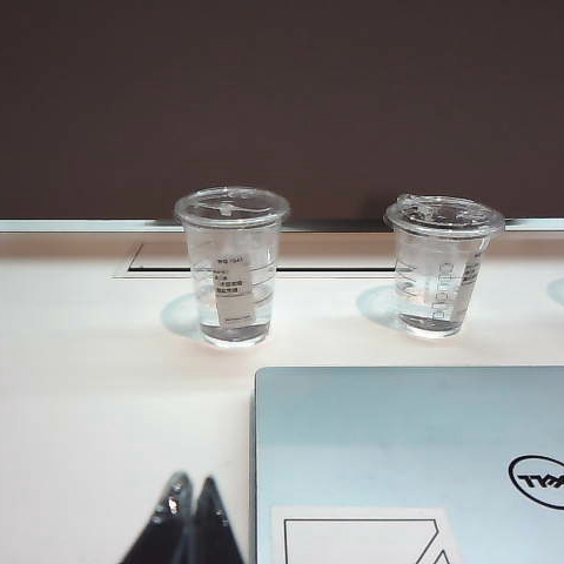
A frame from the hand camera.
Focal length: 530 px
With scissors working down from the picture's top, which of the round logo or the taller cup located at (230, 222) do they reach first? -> The taller cup
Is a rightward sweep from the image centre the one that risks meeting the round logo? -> Yes
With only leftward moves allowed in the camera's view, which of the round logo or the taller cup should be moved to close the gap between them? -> The round logo
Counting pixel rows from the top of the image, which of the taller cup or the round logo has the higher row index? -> The round logo
